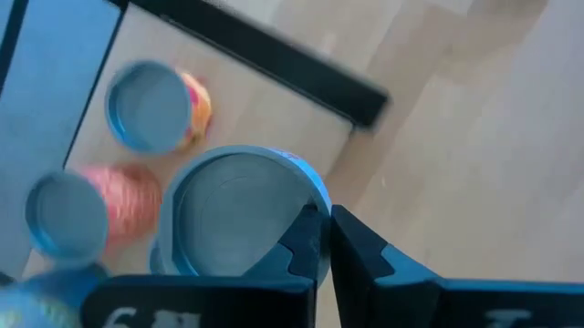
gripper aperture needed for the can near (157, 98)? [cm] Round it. 7 centimeters.
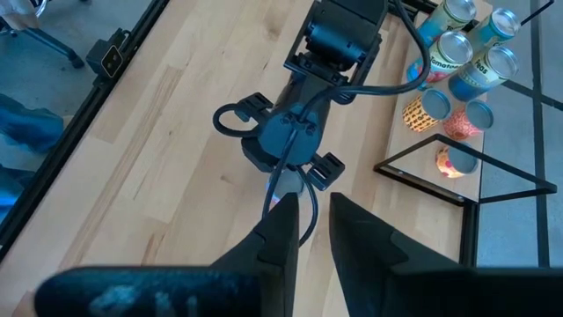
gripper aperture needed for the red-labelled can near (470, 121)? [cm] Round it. 6 centimeters.
